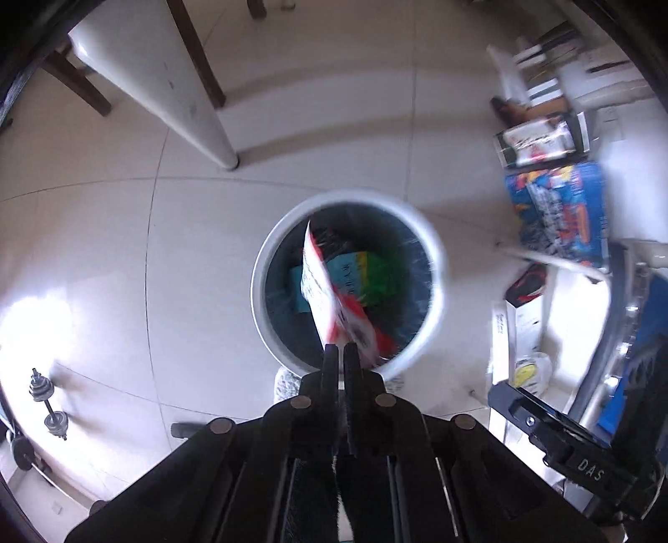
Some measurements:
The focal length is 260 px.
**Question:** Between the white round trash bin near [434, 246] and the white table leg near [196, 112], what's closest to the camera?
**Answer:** The white table leg

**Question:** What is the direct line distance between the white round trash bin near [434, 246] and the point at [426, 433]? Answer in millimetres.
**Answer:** 273 mm

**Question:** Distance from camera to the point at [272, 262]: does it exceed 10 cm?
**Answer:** Yes

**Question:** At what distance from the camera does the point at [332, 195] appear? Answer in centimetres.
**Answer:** 27 cm

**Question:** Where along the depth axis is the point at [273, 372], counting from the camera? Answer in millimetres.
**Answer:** 570 mm

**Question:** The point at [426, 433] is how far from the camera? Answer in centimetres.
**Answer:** 6 cm

